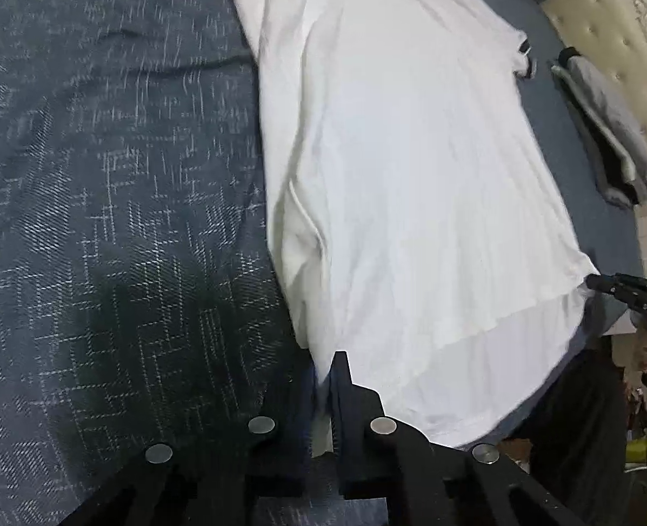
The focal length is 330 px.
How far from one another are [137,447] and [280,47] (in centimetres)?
21.5

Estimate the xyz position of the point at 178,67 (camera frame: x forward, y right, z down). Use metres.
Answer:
(0.140, -0.075, -0.103)

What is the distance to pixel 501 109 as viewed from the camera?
12.25 inches

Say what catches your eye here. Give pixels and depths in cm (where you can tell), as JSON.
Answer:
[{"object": "folded grey garment", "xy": [611, 140]}, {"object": "padded headboard", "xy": [643, 53]}, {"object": "white polo shirt", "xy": [400, 145], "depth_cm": 20.7}, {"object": "dark blue bed cover", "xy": [75, 172], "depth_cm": 10.9}]

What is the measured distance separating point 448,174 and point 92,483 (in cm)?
28.2

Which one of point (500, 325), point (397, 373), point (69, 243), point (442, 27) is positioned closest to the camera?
point (69, 243)

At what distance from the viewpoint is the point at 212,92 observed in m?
0.148

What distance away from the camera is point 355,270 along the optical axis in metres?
0.169

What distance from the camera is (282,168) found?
0.494 ft

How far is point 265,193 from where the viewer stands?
0.154 metres

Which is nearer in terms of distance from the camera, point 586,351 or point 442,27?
point 442,27

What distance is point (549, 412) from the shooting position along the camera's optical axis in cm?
34.3

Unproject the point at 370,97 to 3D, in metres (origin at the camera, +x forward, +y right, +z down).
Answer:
(0.202, 0.032, -0.111)

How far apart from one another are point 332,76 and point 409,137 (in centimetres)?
6.8

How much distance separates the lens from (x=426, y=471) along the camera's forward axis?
0.061 metres

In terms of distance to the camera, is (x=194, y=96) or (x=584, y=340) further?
(x=584, y=340)

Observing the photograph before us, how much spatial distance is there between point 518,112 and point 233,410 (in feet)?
1.429

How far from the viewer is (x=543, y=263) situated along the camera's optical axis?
0.284m
